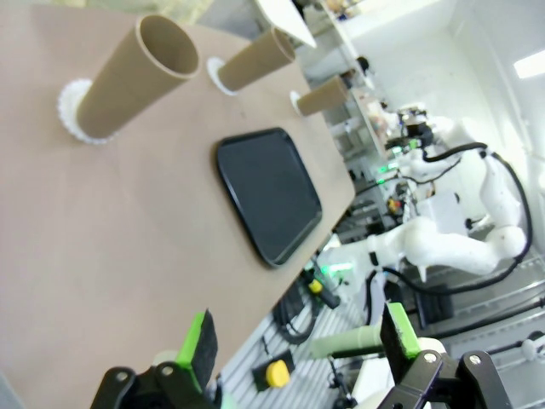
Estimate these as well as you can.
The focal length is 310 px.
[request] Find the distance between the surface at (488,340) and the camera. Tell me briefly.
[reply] Roughly 290 cm from the viewpoint.
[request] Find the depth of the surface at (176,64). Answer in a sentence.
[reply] The surface at (176,64) sits about 31 cm away.
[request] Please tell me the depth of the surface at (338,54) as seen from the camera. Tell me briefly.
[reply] Approximately 325 cm.
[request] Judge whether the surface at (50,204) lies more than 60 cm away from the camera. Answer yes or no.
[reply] No
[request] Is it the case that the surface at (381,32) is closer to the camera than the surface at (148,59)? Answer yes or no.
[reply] No
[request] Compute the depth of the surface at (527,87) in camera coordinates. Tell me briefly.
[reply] 276 cm or so.
